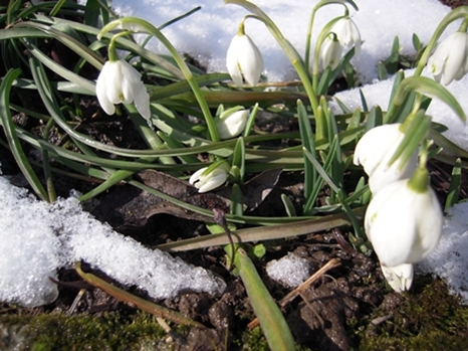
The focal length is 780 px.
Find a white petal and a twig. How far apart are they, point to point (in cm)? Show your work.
White petal: pixel (403, 223), depth ≈ 24.4 cm
Twig: pixel (302, 287), depth ≈ 31.3 cm
Offset in the image plane ≈ 3.9 cm
Depth offset = 31.3 - 24.4 = 6.9 cm
Straight-line distance = sqrt(offset in the image plane^2 + depth offset^2) = sqrt(3.9^2 + 6.9^2) = 7.9 cm
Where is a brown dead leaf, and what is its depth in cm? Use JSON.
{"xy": [151, 205], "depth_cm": 34.4}
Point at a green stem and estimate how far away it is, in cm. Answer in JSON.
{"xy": [178, 61], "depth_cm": 31.4}
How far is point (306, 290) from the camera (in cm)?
31.3
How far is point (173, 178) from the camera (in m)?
0.343
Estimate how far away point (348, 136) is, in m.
0.348
